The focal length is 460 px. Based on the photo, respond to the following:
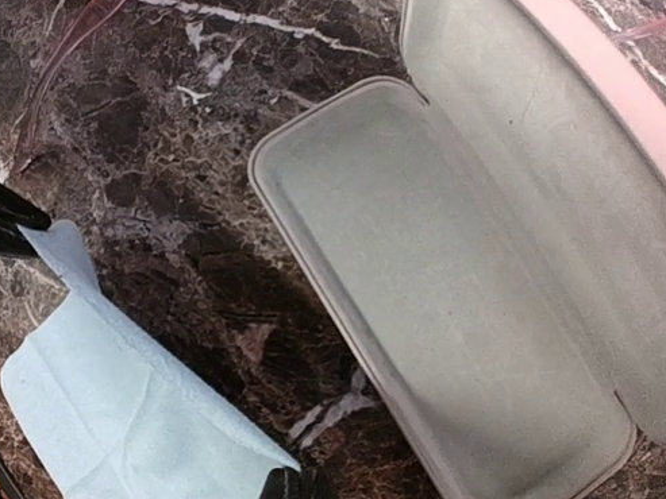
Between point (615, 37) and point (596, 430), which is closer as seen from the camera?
point (596, 430)

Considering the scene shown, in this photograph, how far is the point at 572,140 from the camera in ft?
0.381

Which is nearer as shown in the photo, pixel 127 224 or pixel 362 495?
pixel 362 495

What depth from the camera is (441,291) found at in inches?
6.09

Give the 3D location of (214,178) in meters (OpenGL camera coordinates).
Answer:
(-0.046, 0.028, -0.175)

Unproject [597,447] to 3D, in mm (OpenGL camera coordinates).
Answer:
(91, -66, -130)

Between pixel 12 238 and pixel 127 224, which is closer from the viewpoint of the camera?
pixel 12 238

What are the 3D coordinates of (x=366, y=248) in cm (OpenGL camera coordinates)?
(1.2, 0.0, -16.1)

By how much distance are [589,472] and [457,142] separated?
0.401 ft

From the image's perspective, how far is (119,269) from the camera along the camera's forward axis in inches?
6.69

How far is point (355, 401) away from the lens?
0.494 feet

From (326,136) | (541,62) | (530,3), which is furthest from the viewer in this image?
(326,136)

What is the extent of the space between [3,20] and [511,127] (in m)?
0.302

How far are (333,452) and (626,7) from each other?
24.5cm

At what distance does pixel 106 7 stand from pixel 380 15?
0.490ft

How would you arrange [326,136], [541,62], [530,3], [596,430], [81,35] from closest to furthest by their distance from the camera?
[530,3] < [541,62] < [596,430] < [326,136] < [81,35]

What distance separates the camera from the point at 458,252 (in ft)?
0.515

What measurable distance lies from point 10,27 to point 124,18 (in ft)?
0.314

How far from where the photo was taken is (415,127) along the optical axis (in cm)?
16.5

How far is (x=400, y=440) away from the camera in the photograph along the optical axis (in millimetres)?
146

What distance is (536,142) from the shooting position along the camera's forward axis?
13.0cm

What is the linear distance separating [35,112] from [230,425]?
0.190 meters

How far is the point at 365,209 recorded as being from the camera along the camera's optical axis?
0.539ft
